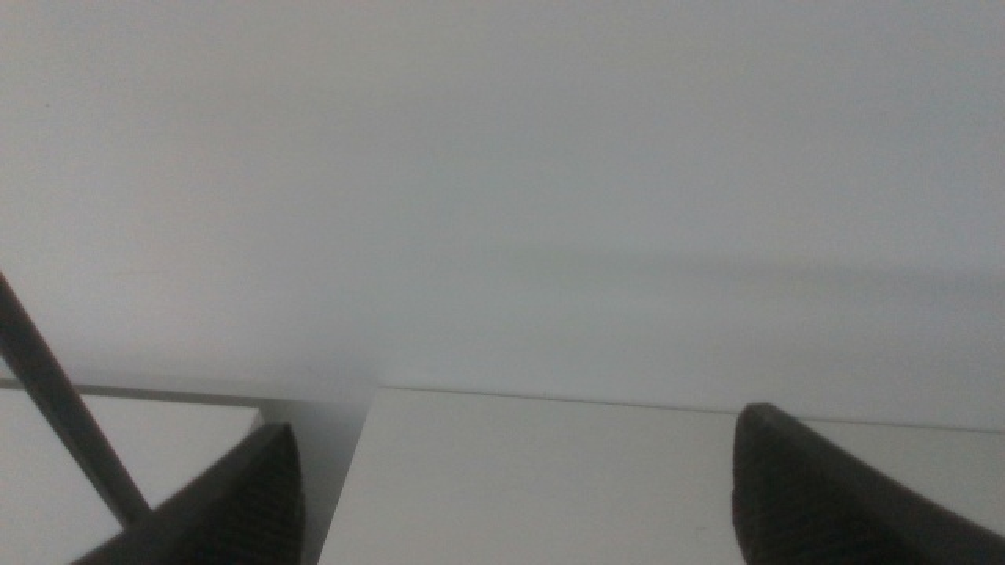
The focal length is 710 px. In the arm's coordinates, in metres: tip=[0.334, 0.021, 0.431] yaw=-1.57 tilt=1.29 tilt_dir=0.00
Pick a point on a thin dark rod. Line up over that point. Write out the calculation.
Thin dark rod: pixel (63, 415)
Where the gripper would land: below the image
Error right in the image ≈ -0.228 m
Error up in the image ≈ 0.170 m
Image right, in the arm's axes = (cos(yaw), sin(yaw)) = (cos(-1.57), sin(-1.57)) = (0.001, -1.000)
Image up, in the arm's axes = (-sin(yaw), cos(yaw)) = (1.000, 0.001)
Move = error right × image right + error up × image up = -0.228 × (0.001, -1.000) + 0.170 × (1.000, 0.001) = (0.170, 0.228) m
Target = tip + move = (0.334, 0.021) + (0.170, 0.228) = (0.504, 0.249) m
Distance to move = √(0.170² + 0.228²) = 0.284 m
Lined up already (within 0.02 m)? 0.284 ≥ 0.02, so no
